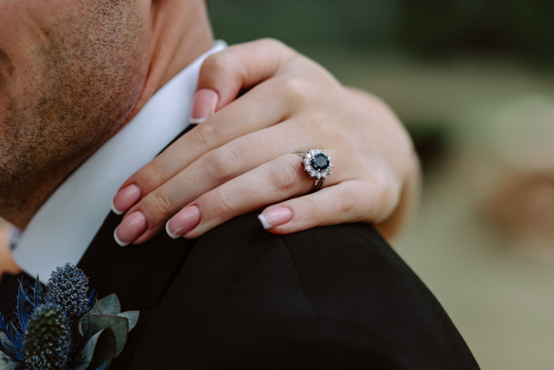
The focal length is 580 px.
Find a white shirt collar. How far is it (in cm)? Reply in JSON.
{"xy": [105, 177], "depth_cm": 26.5}
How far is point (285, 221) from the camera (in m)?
0.223
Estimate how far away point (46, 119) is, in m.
0.253
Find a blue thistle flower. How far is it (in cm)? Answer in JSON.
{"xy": [68, 290], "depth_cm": 21.4}
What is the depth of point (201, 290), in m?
0.203
